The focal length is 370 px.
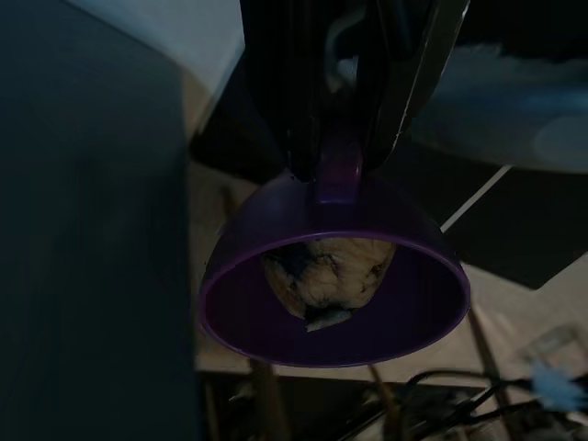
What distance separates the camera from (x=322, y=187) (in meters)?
0.082

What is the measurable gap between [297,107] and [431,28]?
0.084 ft

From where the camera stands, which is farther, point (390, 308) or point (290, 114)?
point (390, 308)

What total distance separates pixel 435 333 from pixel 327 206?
0.063m

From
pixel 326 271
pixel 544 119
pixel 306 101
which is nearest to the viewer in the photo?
pixel 306 101

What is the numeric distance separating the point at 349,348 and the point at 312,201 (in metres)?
0.070

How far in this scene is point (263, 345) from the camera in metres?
0.125

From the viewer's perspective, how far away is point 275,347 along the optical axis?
0.127 meters

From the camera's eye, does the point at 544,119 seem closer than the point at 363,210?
No

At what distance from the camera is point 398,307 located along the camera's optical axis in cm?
12.9

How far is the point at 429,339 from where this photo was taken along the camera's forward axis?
0.387ft

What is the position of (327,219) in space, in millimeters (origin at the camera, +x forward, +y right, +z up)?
(80, 7, -1)

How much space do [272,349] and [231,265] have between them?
0.049m

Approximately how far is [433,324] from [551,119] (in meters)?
0.195

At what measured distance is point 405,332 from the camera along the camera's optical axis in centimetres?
12.5

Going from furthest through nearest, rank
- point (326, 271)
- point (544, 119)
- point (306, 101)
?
point (544, 119)
point (326, 271)
point (306, 101)

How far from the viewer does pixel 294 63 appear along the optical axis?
0.062m

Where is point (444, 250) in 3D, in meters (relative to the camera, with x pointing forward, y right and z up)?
(0.092, 0.037, -0.008)

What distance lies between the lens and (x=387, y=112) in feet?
0.236

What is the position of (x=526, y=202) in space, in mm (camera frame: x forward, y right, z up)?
(842, 528, 31)

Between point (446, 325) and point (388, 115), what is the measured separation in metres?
0.072

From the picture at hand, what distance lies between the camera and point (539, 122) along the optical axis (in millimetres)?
243

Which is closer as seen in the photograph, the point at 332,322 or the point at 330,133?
the point at 330,133
